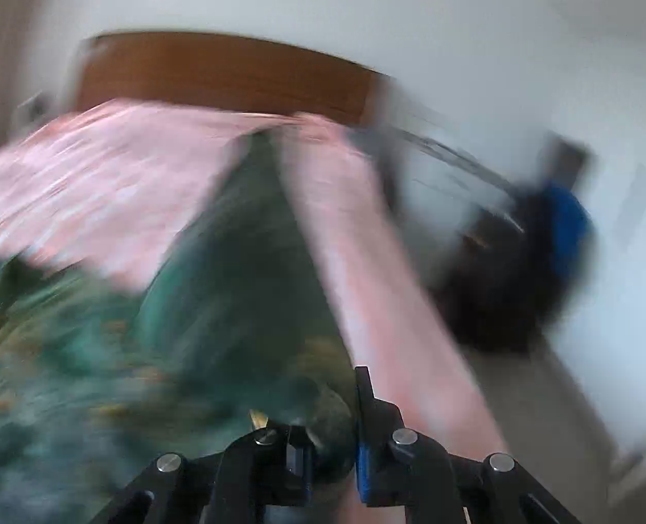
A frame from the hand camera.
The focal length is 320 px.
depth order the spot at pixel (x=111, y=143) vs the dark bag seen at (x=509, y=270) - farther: The dark bag seen at (x=509, y=270)
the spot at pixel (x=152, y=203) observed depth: 57.7 cm
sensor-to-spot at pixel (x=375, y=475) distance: 6.2 cm
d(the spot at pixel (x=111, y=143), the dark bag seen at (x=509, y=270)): 162.5 cm
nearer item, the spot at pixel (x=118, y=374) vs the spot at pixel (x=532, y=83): The spot at pixel (x=118, y=374)
